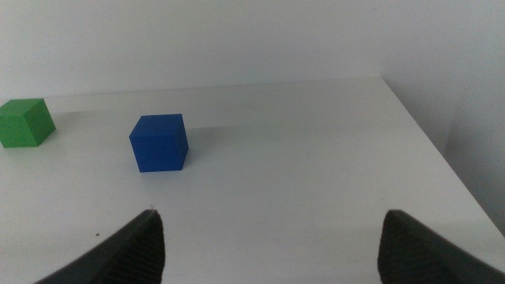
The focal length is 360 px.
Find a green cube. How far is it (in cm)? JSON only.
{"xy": [25, 123], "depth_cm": 48.0}
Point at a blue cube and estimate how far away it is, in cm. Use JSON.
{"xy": [158, 142], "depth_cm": 40.4}
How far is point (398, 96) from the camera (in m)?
0.65
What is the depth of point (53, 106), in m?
0.61
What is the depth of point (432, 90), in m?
0.64
